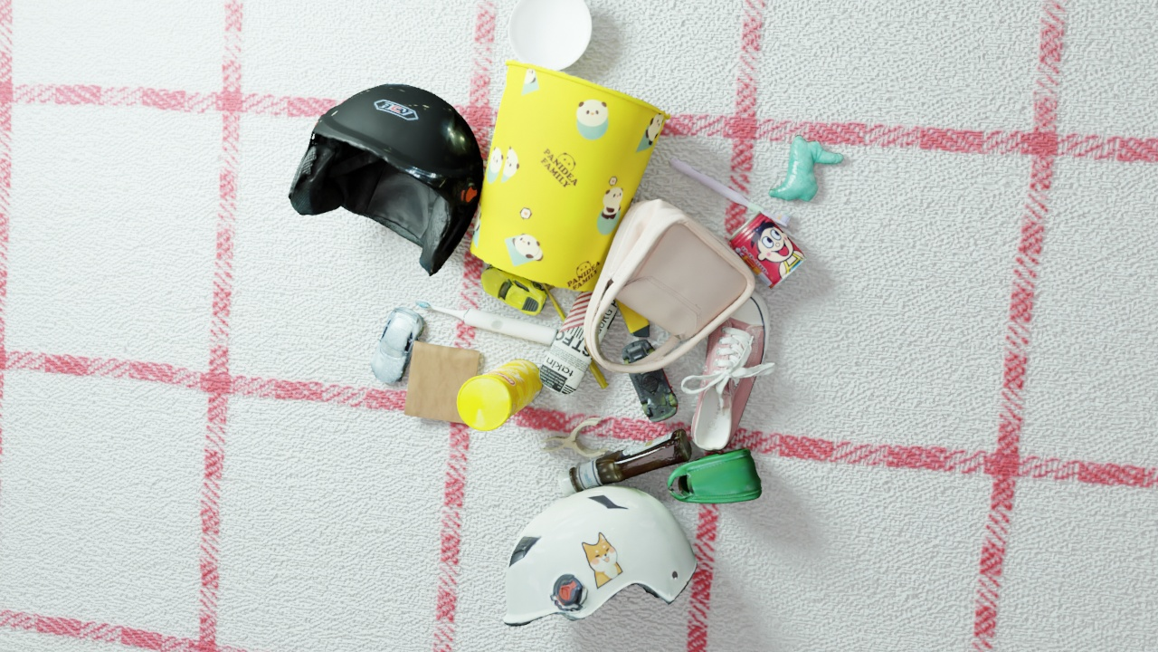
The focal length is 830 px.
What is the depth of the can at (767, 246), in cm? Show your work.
Edges: (744, 224), (789, 275)
Actual span across the view ≈ 9.4 cm
Span in the image = √((789 - 744)² + (275 - 224)²) = 68 px
Distance from the camera = focal length · actual span / span in the image = 830 · 9.4 / 68 = 114.7 cm
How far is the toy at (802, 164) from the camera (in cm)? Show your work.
Edges: (816, 141), (789, 200)
Actual span across the view ≈ 9.0 cm
Span in the image = √((816 - 789)² + (200 - 141)²) = 65 px
Distance from the camera = focal length · actual span / span in the image = 830 · 9.0 / 65 = 114.9 cm
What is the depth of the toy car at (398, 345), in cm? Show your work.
Edges: (412, 309), (380, 381)
Actual span across the view ≈ 12.0 cm
Span in the image = √((412 - 380)² + (381 - 309)²) = 79 px
Distance from the camera = focal length · actual span / span in the image = 830 · 12.0 / 79 = 126.1 cm
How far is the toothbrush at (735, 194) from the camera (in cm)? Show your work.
Edges: (670, 161), (788, 223)
Actual span across the view ≈ 18.9 cm
Span in the image = √((788 - 670)² + (223 - 161)²) = 133 px
Distance from the camera = focal length · actual span / span in the image = 830 · 18.9 / 133 = 117.9 cm
